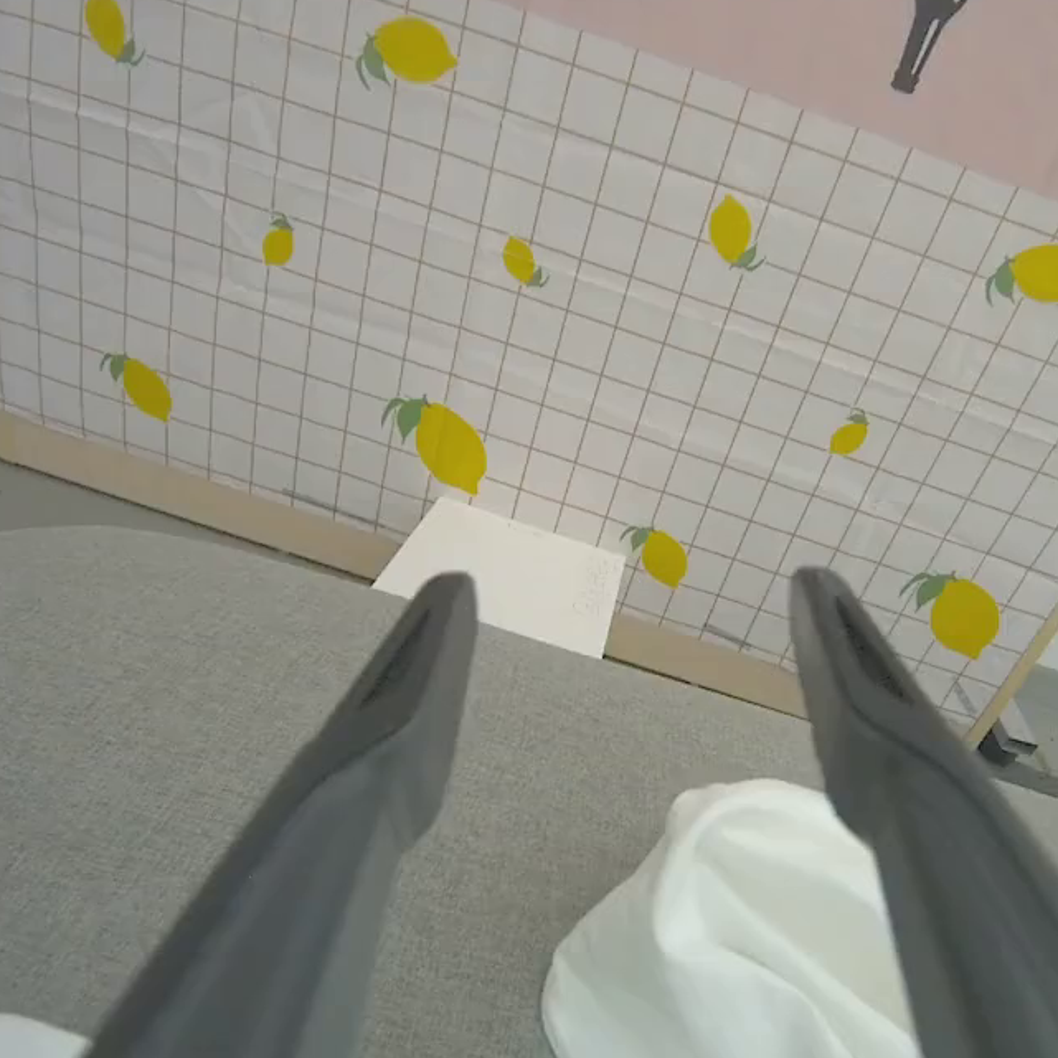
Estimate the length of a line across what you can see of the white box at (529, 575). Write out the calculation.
Real size ≈ 22.2 cm
Edge pixels: (408, 537), (617, 604)
Size in the image = sqrt((617 - 408)^2 + (604 - 537)^2) = 219 px
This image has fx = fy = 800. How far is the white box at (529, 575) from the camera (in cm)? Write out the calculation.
Distance from the camera = focal length * real size / size in the image = 800 * 22.2 / 219 = 81.1 cm
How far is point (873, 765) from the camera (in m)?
0.077
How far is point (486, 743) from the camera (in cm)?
30.6
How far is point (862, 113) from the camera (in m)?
0.671
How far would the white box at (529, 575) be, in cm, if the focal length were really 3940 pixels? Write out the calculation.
Distance from the camera = focal length * real size / size in the image = 3940 * 22.2 / 219 = 399.4 cm
